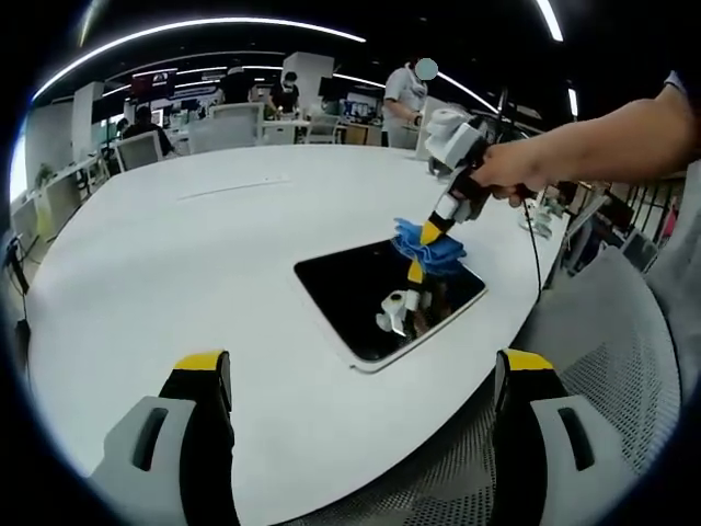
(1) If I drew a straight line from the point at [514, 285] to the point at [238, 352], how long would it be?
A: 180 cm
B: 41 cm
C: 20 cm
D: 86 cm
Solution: B
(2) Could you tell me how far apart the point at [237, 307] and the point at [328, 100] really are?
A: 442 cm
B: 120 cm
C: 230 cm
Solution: A
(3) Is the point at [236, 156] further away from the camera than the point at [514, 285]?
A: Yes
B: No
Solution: A
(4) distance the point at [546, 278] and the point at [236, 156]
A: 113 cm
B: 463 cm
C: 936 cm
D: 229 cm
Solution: A
